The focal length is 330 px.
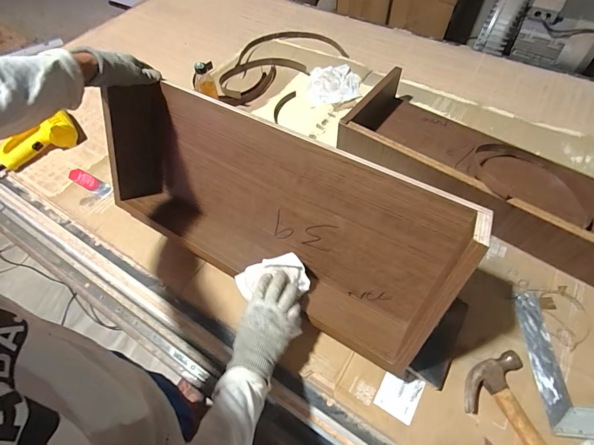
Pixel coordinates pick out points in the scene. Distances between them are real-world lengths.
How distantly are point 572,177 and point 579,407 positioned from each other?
1.665ft

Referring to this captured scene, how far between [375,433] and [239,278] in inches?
14.28

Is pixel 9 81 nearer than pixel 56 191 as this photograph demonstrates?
Yes

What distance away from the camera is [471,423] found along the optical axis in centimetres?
54.9

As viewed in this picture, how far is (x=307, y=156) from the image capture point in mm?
566

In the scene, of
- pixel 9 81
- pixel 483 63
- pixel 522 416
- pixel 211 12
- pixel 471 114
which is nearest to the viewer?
pixel 9 81

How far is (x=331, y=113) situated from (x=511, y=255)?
1.983ft

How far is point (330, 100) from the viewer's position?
101.3cm

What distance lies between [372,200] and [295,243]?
19.7 centimetres

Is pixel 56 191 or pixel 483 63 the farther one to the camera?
pixel 483 63

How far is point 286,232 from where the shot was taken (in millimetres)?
668

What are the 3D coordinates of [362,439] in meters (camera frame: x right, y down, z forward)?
(0.114, 0.375, 0.567)

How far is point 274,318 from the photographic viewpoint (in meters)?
0.547

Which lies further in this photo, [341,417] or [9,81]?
[341,417]

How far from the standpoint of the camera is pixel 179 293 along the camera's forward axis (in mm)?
705

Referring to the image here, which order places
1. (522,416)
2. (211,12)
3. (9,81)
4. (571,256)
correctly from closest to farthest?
(9,81)
(522,416)
(571,256)
(211,12)

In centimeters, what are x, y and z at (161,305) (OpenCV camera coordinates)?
(-29.4, 18.0, 71.2)

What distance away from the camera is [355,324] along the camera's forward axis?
0.603 m

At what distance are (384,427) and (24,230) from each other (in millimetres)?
1038

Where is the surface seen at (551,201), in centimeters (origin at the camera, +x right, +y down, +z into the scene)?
(58.1, -4.7, 75.0)

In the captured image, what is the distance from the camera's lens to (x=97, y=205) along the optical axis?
32.67 inches

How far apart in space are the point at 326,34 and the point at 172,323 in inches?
43.78

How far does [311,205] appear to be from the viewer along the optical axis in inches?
23.86
